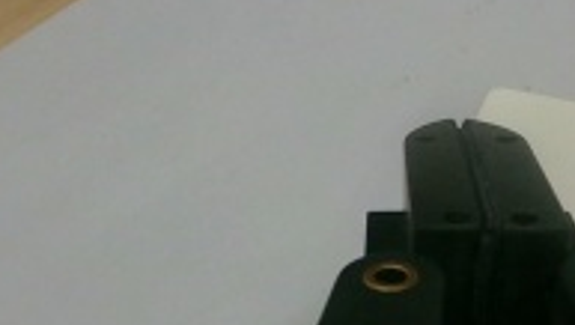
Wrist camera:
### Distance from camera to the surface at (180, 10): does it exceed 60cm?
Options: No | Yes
No

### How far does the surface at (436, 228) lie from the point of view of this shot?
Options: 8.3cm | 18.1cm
8.3cm

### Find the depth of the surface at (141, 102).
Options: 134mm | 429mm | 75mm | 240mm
240mm

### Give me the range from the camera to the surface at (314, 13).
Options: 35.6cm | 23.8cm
23.8cm

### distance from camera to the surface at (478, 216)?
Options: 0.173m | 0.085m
0.085m

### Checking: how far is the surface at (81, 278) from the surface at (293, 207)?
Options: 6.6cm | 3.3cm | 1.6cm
6.6cm

